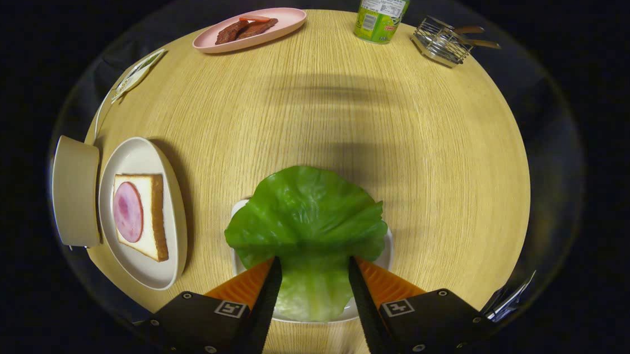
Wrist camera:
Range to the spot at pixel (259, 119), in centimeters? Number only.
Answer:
17.1
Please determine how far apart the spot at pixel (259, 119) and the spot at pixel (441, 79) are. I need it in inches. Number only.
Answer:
11.0
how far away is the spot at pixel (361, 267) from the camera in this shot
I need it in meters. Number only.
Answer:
0.112
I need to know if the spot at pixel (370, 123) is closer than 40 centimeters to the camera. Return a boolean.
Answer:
True
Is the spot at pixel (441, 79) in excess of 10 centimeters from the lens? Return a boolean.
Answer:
True
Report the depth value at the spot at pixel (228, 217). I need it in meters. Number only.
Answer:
0.152
